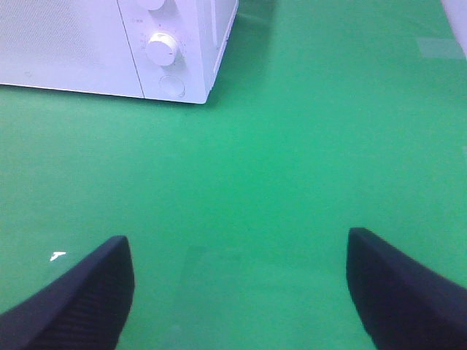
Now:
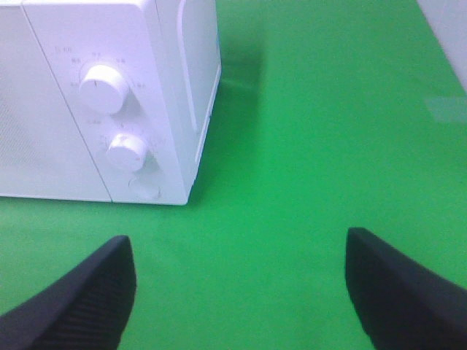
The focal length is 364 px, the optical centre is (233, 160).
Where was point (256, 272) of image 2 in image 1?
[258, 157]
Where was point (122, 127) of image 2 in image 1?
[159, 27]
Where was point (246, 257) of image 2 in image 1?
[251, 147]
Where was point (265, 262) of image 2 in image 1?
[266, 151]
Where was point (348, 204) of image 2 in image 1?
[338, 115]
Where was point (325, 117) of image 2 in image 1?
[327, 48]
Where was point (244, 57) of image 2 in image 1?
out of view
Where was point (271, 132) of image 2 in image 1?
[279, 57]
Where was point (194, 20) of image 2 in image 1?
out of view
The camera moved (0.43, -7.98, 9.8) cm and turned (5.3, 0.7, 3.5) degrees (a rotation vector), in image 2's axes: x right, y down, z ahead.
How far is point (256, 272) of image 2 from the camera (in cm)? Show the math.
Match in image 1: (258, 157)
Lens distortion: small
With the camera's turn undone = (258, 157) rotated by (-5.3, -0.7, -3.5) degrees = (254, 189)
Shift in y = 189 - 272 = -83 px
Pixels from centre = 189 - 160 = 29 px
Depth = (focal length * move down - pixels from centre * move ahead) / shift = (364 * (-7.98) - 29 * 9.8) / (-83) = (-2904.72 - 284.2) / (-83) = -3188.92 / (-83) = 38.4 cm
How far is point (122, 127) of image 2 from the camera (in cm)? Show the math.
Match in image 1: (159, 27)
Lens distortion: small
With the camera's turn undone = (159, 27) rotated by (-5.3, -0.7, -3.5) degrees = (150, 68)
Shift in y = 68 - 127 = -59 px
Pixels from centre = 68 - 160 = -92 px
Depth = (focal length * move down - pixels from centre * move ahead) / shift = (364 * (-7.98) - (-92) * 9.8) / (-59) = (-2904.72 - (-901.6)) / (-59) = -2003.12 / (-59) = 34.0 cm
